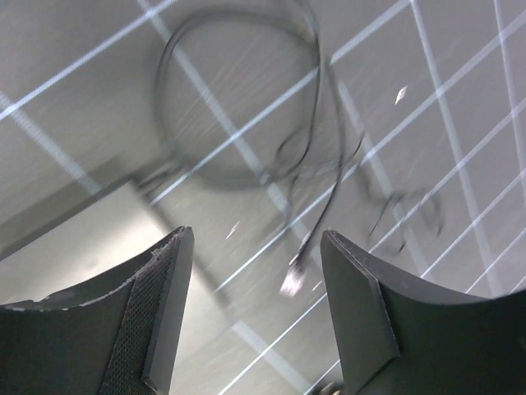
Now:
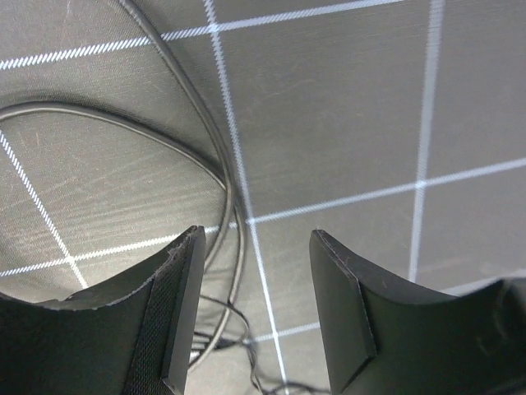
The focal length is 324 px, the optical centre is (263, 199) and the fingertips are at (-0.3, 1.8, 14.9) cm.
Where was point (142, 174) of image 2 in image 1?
[260, 50]
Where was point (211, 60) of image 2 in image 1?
out of view
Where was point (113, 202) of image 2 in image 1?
[250, 78]
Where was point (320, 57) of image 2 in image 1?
out of view
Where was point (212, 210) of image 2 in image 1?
[307, 60]
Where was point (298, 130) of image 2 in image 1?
out of view
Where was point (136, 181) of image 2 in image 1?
[257, 57]
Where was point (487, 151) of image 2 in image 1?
out of view
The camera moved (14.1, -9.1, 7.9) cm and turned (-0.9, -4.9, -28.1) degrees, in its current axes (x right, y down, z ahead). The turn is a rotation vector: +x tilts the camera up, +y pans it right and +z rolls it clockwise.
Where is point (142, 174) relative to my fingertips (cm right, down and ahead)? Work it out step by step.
Match in image 1: (260, 50)
Lens distortion: small
Corrected for the turn = (260, 50) rotated by (0.9, 4.9, 28.1) degrees = (360, 65)
Shift in x = 360 - 142 = 218 px
Pixels from centre = 360 - 263 = 97 px
Depth = (focal length · move right - pixels from centre · move ahead) / shift = (324 · 14.1 - 97 · 7.9) / 218 = (4568.4 - 766.3) / 218 = 3802.1 / 218 = 17.4 cm
Right of the camera = (x - centre x) · depth / focal length = (142 - 263) · 17.4 / 324 = -6.5 cm
Down from the camera = (y - centre y) · depth / focal length = (174 - 199) · 17.4 / 324 = -1.3 cm
From the fingertips = (right, down, depth) - fingertips = (-6.5, -1.3, 17.4) - (-0.3, 1.8, 14.9) = (-6.2, -3.1, 2.5) cm
Between the fingers? no
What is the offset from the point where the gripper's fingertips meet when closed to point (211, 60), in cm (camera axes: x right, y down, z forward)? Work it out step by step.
Match in image 1: out of view, so can't triangulate
Depth by eye ≈ 15.4 cm
Right of the camera = (x - centre x) · depth / focal length = (211 - 263) · 15.4 / 324 = -2.5 cm
Down from the camera = (y - centre y) · depth / focal length = (60 - 199) · 15.4 / 324 = -6.6 cm
From the fingertips = (right, down, depth) - fingertips = (-2.5, -6.6, 15.4) - (-0.3, 1.8, 14.9) = (-2.2, -8.4, 0.5) cm
Between the fingers? no
